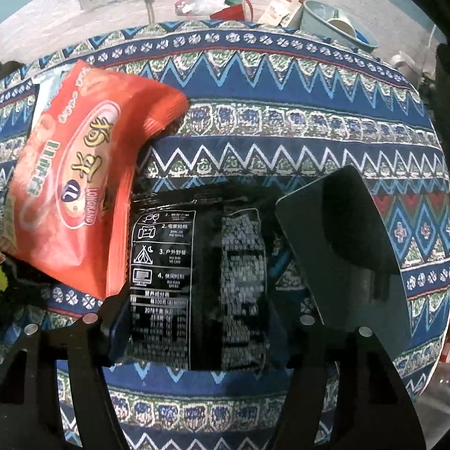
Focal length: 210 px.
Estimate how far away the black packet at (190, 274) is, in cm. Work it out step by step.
Actual span ~ 6.3 cm
Edges: (129, 271), (267, 279)
Span in pixels = sqrt((267 - 129)**2 + (279 - 271)**2) = 138 px
Depth = focal length * actual span / span in pixels = 210 * 6.3 / 138 = 9.6 cm
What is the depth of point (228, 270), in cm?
9.3
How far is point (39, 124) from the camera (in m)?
0.10
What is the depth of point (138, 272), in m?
0.09
